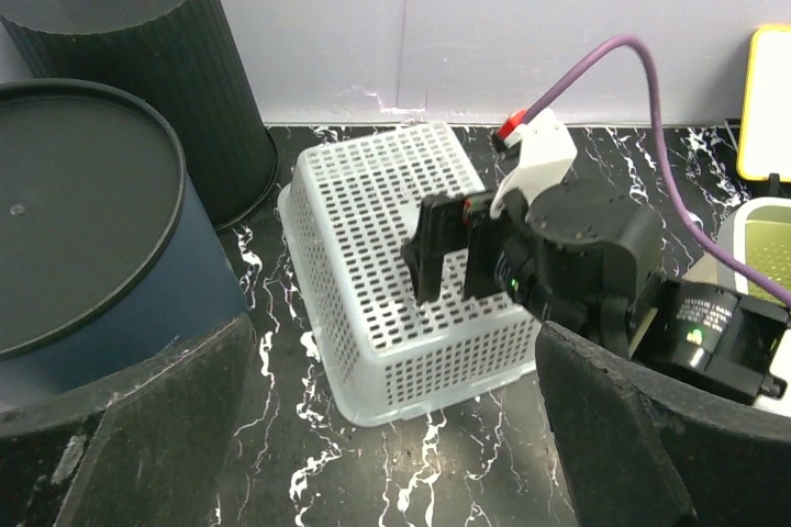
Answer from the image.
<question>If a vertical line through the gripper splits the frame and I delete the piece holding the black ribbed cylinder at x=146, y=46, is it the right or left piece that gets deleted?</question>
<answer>left</answer>
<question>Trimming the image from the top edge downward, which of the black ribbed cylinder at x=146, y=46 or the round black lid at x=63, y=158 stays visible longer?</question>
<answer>the round black lid</answer>
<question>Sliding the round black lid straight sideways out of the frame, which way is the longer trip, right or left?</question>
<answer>right</answer>
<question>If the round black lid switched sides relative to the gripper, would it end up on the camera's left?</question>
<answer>no</answer>
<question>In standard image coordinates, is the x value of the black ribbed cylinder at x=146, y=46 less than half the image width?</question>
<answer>yes</answer>
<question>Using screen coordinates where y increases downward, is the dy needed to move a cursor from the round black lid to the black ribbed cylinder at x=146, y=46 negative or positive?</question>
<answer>negative</answer>
